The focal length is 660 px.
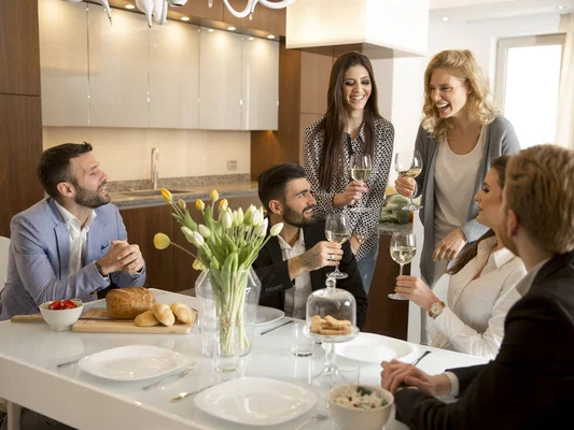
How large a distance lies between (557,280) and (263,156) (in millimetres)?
5116

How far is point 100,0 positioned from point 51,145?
114 inches

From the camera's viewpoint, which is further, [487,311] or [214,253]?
[487,311]

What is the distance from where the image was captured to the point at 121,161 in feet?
16.8

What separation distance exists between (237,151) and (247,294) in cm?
447

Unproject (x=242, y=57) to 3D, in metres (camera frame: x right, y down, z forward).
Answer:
(-0.38, -1.35, 5.62)

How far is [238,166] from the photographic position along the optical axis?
6.13 meters

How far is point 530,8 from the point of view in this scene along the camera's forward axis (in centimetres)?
647

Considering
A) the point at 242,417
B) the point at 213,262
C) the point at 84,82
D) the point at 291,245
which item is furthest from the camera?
the point at 84,82

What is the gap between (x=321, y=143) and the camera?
2.97 metres

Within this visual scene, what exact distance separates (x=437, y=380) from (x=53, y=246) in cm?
152

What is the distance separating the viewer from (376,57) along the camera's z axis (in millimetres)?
5475

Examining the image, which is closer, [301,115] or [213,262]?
[213,262]

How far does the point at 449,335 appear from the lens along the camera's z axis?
1.90 m

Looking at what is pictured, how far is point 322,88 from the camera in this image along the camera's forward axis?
6.00 m

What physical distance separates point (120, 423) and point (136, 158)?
403cm

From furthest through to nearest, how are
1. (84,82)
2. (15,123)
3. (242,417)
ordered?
(84,82) → (15,123) → (242,417)

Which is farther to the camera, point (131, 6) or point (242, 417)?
point (131, 6)

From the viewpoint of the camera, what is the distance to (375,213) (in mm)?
3007

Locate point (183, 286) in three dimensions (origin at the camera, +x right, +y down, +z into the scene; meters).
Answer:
(-0.76, 0.53, 4.83)

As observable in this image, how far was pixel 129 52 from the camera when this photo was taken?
473cm

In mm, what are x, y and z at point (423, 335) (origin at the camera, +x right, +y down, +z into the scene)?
(710, 629, 3427)

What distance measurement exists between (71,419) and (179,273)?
10.8 feet
